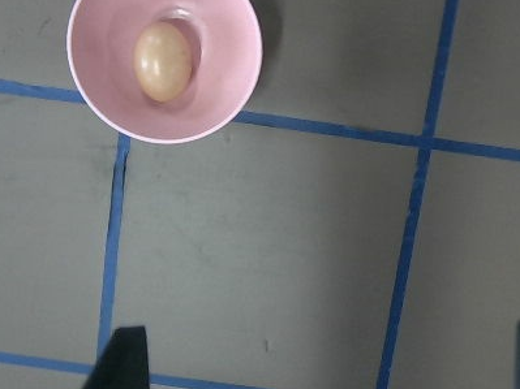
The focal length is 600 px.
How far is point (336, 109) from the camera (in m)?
0.480
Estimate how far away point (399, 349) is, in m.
0.512
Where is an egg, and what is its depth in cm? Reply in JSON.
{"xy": [162, 48], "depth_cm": 45.1}
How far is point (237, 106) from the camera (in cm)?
42.6
